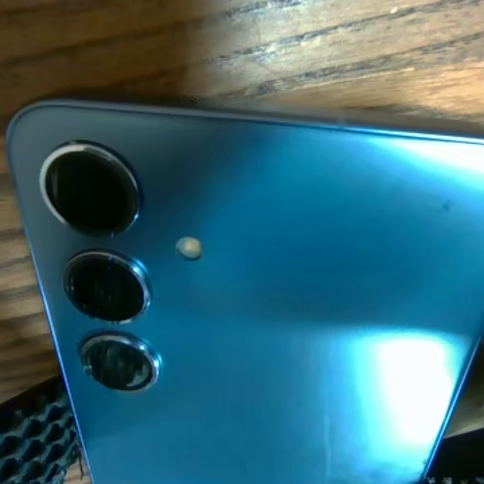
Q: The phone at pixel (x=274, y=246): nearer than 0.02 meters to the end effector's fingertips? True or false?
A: false
